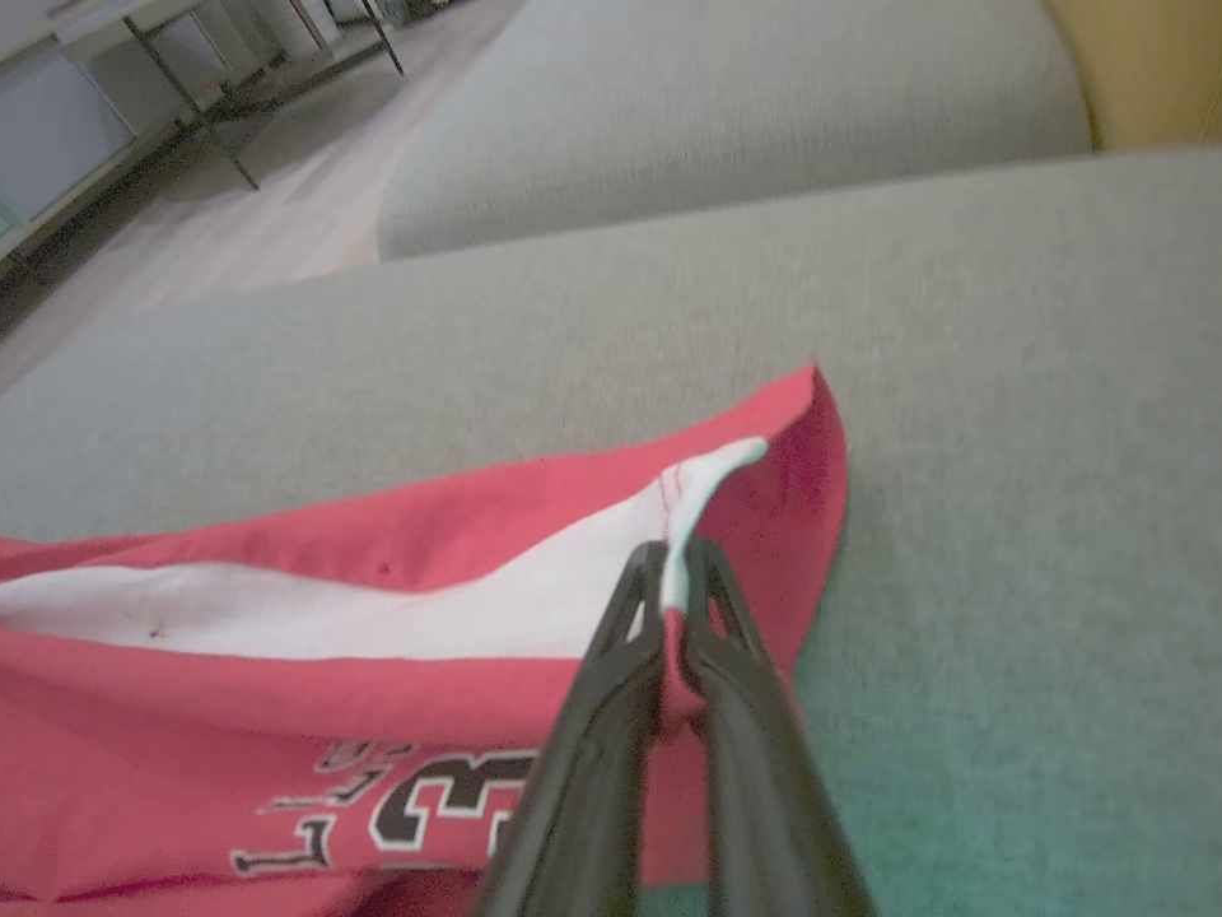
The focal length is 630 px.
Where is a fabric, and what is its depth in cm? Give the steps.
Pixel: (637, 110)
Edge pixels: (417, 137), (1058, 37)
Size in pixels = sqrt((1058 - 417)^2 + (137 - 37)^2) = 649 px
Physical size: about 50.1 cm
Depth = focal length * physical size / size in pixels = 630 * 50.1 / 649 = 48.6 cm
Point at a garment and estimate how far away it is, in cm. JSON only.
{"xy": [213, 717], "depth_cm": 13.2}
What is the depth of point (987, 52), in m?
0.40
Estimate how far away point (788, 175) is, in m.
0.41
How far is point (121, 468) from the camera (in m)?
0.29
